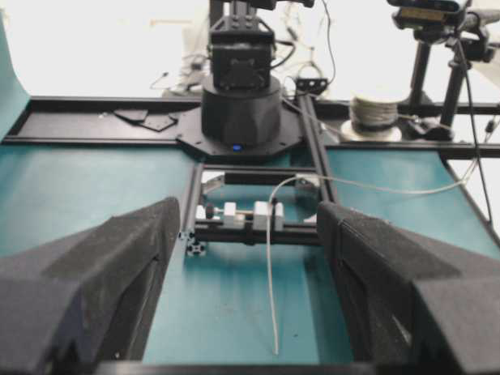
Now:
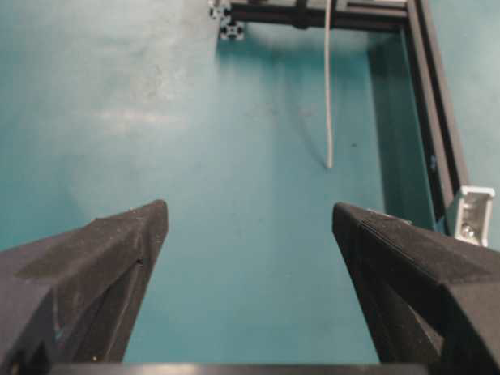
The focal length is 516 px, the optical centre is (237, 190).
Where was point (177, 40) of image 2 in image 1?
hidden
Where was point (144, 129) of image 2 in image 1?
hidden
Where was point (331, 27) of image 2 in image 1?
[273, 243]
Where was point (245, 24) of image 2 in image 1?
[207, 243]
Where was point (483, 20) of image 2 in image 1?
hidden
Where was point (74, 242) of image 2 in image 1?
on the gripper
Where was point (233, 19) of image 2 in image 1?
[197, 240]
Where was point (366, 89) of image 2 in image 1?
[303, 290]
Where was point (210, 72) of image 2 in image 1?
[179, 281]
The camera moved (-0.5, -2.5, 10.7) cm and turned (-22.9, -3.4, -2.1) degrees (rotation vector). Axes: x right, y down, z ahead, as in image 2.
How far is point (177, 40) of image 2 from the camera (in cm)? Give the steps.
Same point in image 1: hidden, so can't triangulate
Depth: about 46.1 cm
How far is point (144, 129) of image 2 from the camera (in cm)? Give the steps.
Same point in image 1: hidden, so can't triangulate
Depth: about 40.0 cm
